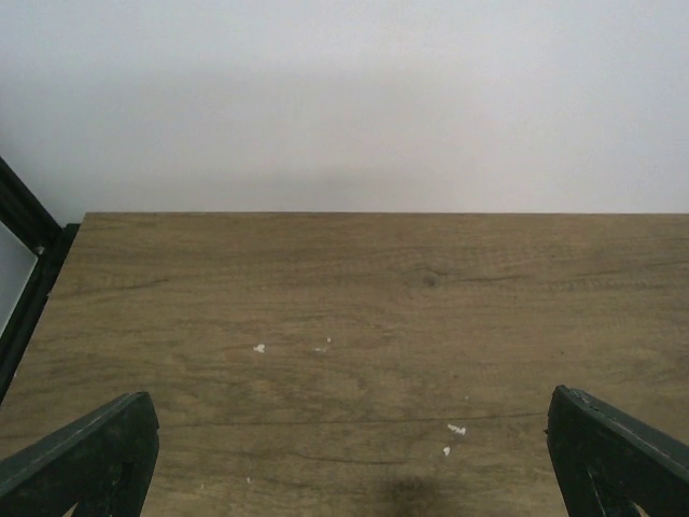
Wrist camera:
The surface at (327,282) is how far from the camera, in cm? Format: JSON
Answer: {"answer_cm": 42.7}
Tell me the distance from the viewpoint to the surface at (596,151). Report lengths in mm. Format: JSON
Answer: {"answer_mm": 414}
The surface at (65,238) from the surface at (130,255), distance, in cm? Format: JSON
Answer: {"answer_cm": 10.4}
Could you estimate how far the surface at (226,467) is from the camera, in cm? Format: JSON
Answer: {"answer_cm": 32.7}
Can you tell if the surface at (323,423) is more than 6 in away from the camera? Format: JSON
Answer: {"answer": true}
